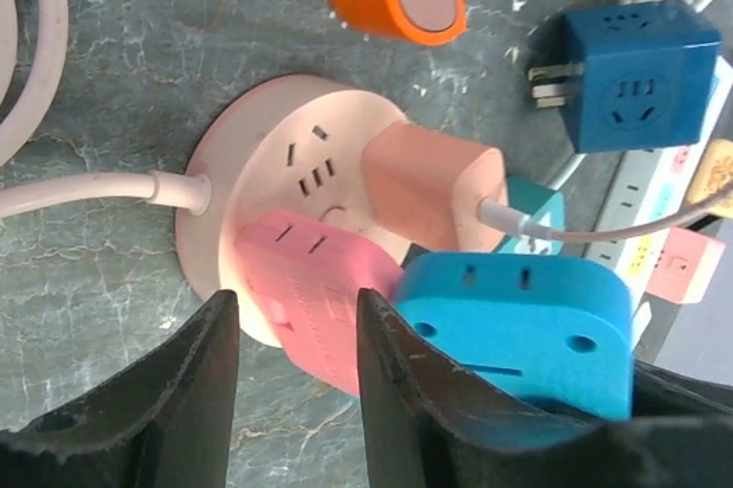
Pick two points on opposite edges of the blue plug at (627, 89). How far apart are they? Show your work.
Actual span ≈ 7.4 cm
Edges: (620, 5), (632, 150)
Span in the image = √((632 − 620)² + (150 − 5)²) = 145 px
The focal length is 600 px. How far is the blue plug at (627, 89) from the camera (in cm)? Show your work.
Depth = focal length × actual span ÷ span in the image = 600 × 7.4 ÷ 145 = 30.6 cm
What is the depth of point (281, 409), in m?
0.288
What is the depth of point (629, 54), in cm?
28.0
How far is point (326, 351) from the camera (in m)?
0.180
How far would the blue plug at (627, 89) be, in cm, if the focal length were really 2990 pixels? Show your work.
Depth = focal length × actual span ÷ span in the image = 2990 × 7.4 ÷ 145 = 152.6 cm
